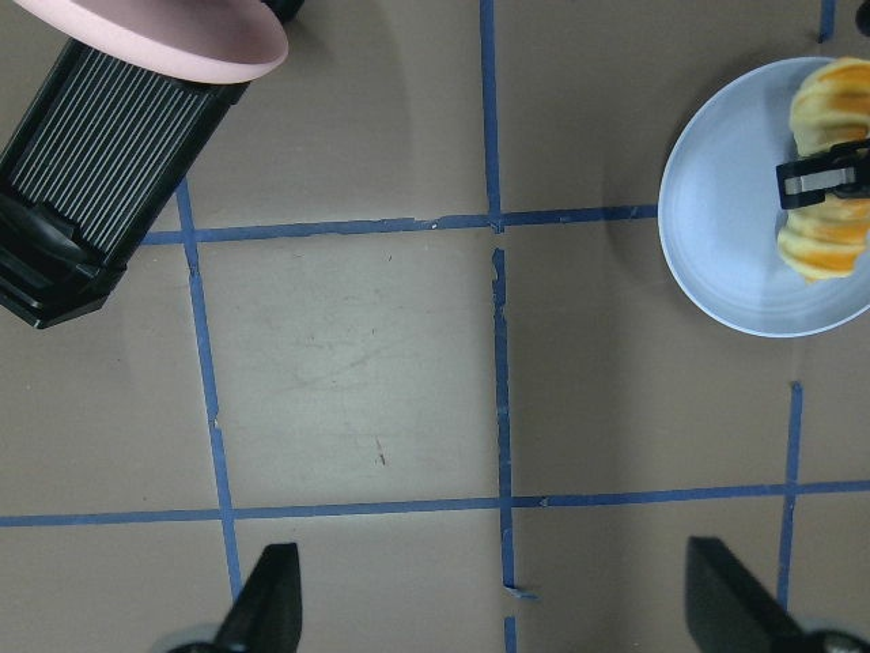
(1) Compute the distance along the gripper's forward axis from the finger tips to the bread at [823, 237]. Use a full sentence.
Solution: Along the tool axis, the bread at [823, 237] sits beyond the tool tip by 29.0 cm.
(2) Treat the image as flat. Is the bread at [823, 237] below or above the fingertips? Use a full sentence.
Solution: In the image, the bread at [823, 237] is above the fingertips.
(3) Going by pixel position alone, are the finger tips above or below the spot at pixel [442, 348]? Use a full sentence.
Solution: The finger tips appear below the spot at pixel [442, 348] in the image.
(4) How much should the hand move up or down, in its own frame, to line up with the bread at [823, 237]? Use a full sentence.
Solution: In the eye-in-hand camera, the up/down gap between the gripper's aim and the bread at [823, 237] is 9.1 cm up.
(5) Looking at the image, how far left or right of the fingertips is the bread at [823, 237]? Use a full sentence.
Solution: The left/right displacement of the bread at [823, 237] relative to the tool tip is 25.7 cm to the right.
